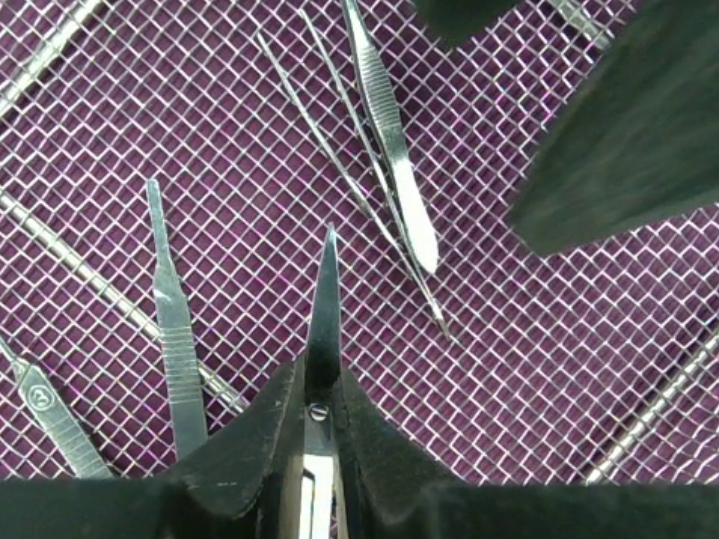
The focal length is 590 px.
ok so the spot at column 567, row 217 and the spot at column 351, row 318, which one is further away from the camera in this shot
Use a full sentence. Between the spot at column 351, row 318 and the spot at column 567, row 217, the one that lies farther from the camera is the spot at column 351, row 318.
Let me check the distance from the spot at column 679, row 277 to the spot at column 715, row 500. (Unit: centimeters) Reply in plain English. Straight-line distance, the spot at column 679, row 277 to the spot at column 715, row 500: 17.3 centimetres.
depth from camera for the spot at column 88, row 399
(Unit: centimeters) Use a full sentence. The spot at column 88, row 399 appears at a camera distance of 16.7 centimetres.
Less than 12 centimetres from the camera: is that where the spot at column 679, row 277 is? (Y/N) N
